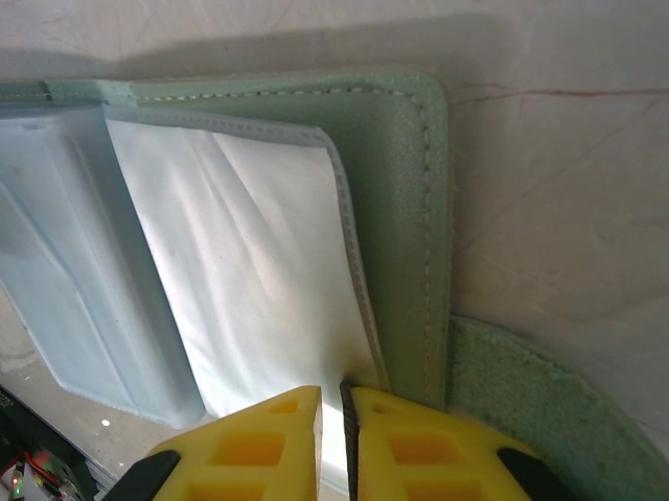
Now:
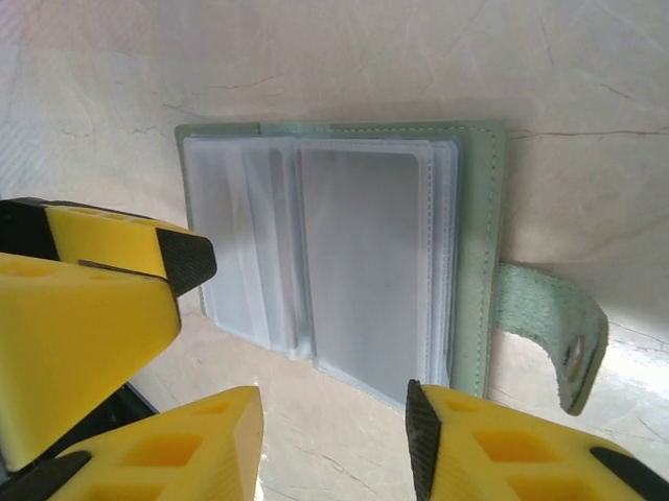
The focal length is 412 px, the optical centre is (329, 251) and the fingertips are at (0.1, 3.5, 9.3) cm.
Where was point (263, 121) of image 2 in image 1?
[51, 77]
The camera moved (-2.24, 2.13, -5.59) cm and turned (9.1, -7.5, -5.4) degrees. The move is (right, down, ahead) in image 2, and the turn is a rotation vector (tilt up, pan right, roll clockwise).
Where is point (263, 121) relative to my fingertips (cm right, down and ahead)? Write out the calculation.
Match in image 1: (51, 77)
Lens distortion: small
Without the rotation = (51, 77) rotated by (-9.1, 7.5, 5.4) degrees = (148, 139)
Parallax in x = 148 − 263 = -115 px
Pixels from centre = 148 − 329 = -181 px
Depth = (focal length × move right − pixels from centre × move ahead) / parallax = (412 × (-2.24) − (-181) × (-5.59)) / (-115) = (-922.88 − 1011.79) / (-115) = -1934.67 / (-115) = 16.8 cm
Right of the camera = (x − centre x) × depth / focal length = (263 − 329) × 16.8 / 412 = -2.7 cm
Down from the camera = (y − centre y) × depth / focal length = (121 − 251) × 16.8 / 412 = -5.3 cm
Offset = (right, down, depth) − fingertips = (-2.7, -5.3, 16.8) − (0.1, 3.5, 9.3) = (-2.8, -8.8, 7.5) cm
Between the fingers? no
